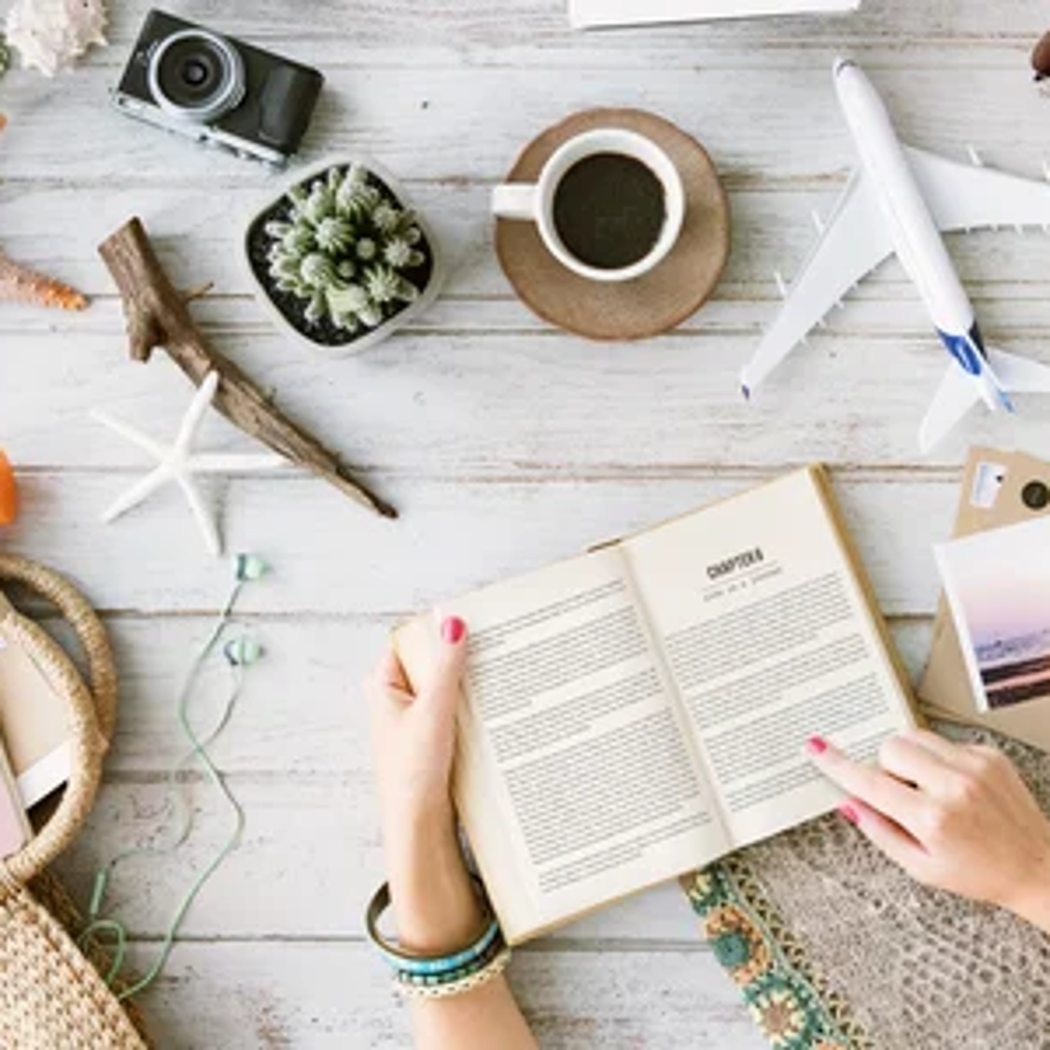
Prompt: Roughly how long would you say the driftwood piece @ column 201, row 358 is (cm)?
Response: 23cm

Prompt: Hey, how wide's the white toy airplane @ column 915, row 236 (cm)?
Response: 22cm

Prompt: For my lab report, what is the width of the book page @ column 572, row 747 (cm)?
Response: 13cm

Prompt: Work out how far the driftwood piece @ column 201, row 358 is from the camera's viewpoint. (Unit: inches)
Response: 44in

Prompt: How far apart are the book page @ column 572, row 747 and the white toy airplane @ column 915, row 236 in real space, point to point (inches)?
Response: 14in

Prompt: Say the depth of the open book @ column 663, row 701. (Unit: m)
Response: 1.11m

